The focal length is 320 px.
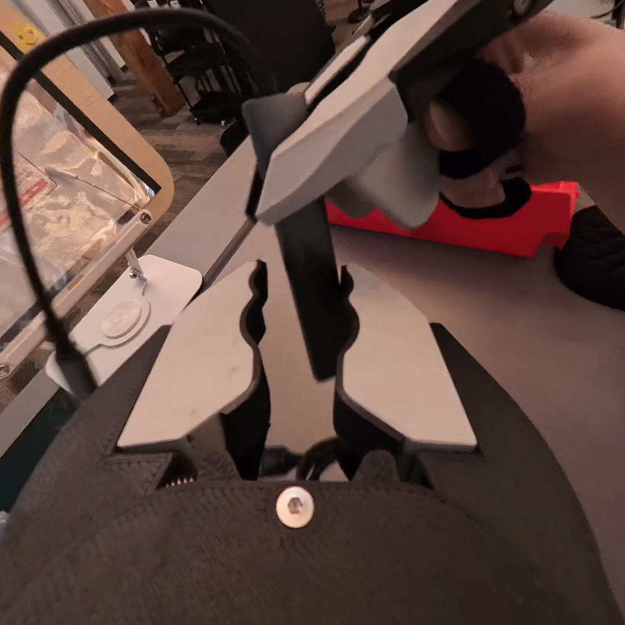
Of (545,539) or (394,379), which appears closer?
(545,539)

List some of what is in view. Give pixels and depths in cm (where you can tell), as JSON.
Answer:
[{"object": "looping black cable", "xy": [8, 137]}, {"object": "hub", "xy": [305, 297], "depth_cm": 12.5}]

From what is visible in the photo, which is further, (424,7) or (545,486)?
(424,7)

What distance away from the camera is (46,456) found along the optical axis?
6.2 cm

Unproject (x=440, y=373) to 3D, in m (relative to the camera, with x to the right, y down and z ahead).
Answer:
(0.031, 0.014, 0.079)

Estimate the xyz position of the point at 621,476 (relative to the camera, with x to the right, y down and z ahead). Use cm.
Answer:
(22.7, 11.8, 24.9)

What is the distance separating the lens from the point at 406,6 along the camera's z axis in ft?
0.36

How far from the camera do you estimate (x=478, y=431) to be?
6.8cm

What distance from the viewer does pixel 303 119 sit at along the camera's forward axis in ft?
0.34

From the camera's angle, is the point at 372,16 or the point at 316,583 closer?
the point at 316,583

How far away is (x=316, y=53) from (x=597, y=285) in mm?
1060

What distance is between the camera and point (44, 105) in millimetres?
279

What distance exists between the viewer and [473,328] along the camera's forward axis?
0.33 meters

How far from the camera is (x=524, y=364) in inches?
11.85

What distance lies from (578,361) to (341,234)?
0.953ft

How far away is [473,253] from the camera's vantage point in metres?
0.37

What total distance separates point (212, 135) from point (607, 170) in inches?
101.59

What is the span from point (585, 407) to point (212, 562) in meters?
0.33
